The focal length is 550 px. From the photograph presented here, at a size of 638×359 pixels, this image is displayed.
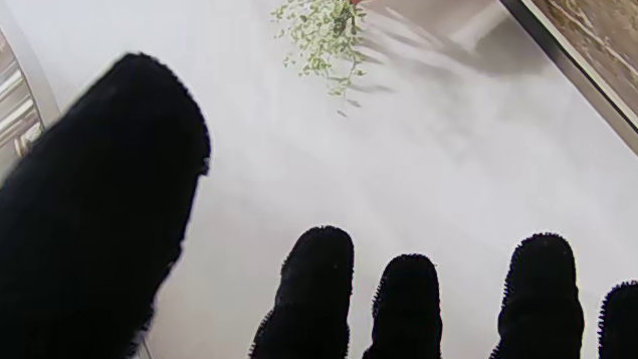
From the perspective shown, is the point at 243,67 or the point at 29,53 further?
the point at 29,53

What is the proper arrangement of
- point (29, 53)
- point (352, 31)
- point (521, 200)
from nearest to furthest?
point (521, 200)
point (352, 31)
point (29, 53)

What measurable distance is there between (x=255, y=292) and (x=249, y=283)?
1.5 centimetres

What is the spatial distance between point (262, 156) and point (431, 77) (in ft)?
0.829

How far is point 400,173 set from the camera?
69.2cm

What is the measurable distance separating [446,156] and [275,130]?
24.3 centimetres

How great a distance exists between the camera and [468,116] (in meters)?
0.675

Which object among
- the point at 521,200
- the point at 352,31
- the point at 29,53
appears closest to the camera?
the point at 521,200

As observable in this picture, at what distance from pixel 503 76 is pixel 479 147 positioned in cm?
9.3

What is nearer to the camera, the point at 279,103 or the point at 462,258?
the point at 462,258

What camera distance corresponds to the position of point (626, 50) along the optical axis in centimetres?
44.0

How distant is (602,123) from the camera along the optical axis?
60.9 centimetres

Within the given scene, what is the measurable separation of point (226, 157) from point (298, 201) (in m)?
0.134

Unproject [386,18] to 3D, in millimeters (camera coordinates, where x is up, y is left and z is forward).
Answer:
(218, -93, 749)

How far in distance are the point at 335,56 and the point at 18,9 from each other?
0.627 m

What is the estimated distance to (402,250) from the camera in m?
0.669

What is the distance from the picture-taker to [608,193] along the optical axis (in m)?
0.594

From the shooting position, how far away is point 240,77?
2.678 feet

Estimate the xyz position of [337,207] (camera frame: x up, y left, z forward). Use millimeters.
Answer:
(-37, -25, 714)

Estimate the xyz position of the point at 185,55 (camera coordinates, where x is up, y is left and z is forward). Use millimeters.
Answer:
(189, 203, 863)

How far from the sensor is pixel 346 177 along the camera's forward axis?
71.9 centimetres

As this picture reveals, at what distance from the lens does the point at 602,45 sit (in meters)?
0.477

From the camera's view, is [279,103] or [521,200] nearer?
[521,200]
